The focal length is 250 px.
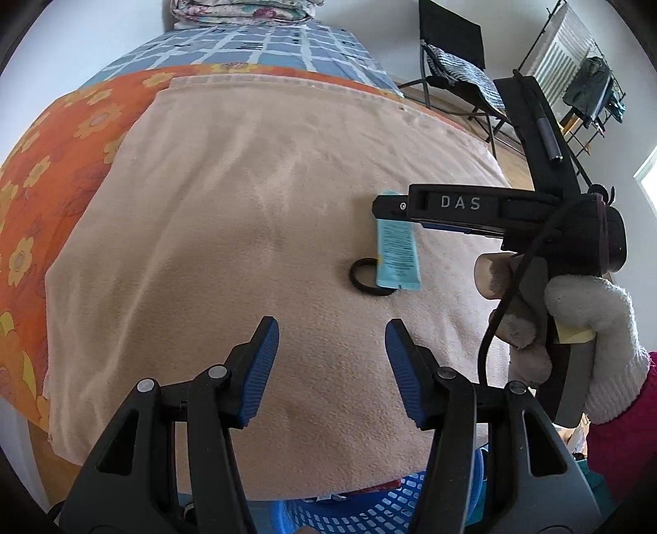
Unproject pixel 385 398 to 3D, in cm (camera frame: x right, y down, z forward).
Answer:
(4.1, 10.2, 16.3)

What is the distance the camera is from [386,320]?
0.627ft

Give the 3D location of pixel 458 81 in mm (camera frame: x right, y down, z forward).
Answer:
(531, -738, 752)

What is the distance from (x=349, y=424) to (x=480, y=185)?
384 millimetres

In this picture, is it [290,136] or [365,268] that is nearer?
[365,268]

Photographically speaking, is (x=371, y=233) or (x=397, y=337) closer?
(x=397, y=337)

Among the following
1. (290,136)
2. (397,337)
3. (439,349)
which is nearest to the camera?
(397,337)

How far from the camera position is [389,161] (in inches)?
11.44

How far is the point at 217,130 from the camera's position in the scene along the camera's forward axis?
0.243 m

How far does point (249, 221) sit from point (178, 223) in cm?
6.0

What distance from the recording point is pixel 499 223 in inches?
3.85

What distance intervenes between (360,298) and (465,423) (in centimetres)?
14.4

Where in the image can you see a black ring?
[366, 279]

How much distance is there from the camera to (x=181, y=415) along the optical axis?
6.1cm

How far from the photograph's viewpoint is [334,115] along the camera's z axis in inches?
12.39

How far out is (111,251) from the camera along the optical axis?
0.472 feet

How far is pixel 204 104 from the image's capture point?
0.867ft

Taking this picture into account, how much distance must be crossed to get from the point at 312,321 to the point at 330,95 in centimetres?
35.0
